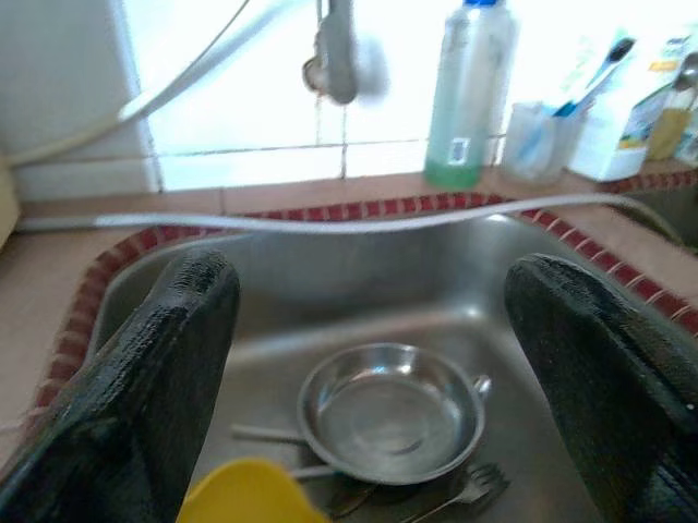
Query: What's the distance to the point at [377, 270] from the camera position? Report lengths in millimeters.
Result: 459 mm, roughly.
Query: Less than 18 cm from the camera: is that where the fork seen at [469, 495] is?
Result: No.
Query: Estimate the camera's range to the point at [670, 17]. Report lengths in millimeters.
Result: Estimated at 425 mm.
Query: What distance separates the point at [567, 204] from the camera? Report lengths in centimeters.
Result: 45.7 cm, roughly.
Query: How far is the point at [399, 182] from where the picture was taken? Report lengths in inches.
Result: 19.6 in.
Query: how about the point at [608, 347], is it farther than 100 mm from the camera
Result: No.
